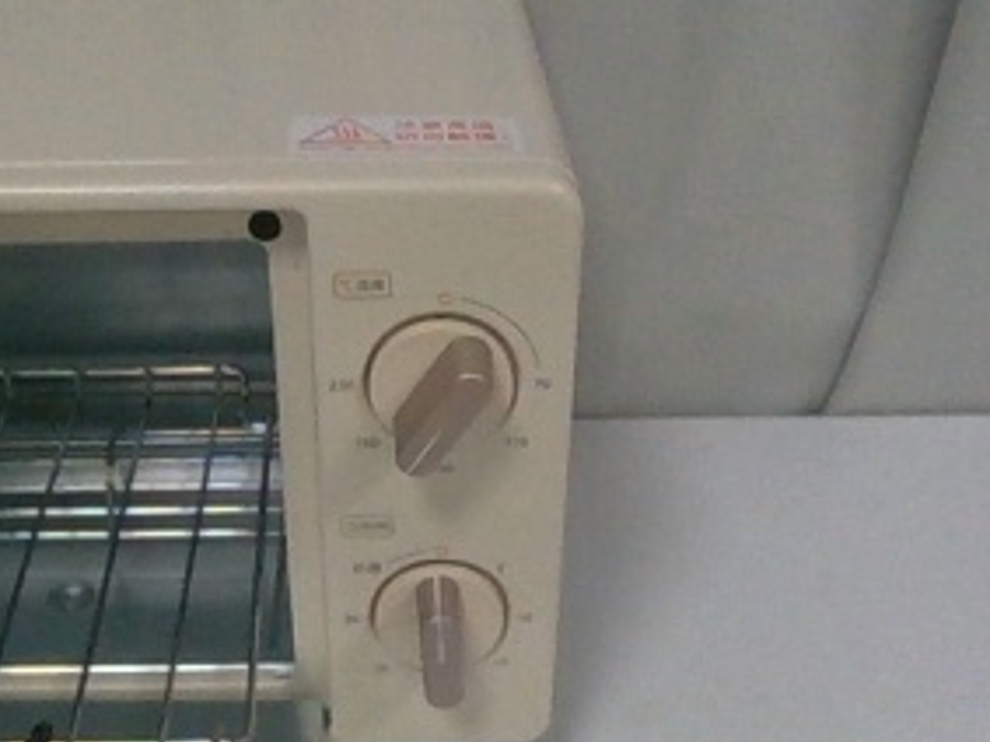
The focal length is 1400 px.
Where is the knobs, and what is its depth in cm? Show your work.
Location: (449, 400)
Endpoints: (387, 423), (497, 336)
Size in pixels = sqrt((497 - 387)**2 + (423 - 336)**2) = 140 px
Real size ~ 3.5 cm
Depth = focal length * real size / size in pixels = 1400 * 3.5 / 140 = 35.0 cm
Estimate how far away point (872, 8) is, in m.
0.49
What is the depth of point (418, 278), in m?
0.32
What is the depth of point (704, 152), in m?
0.52
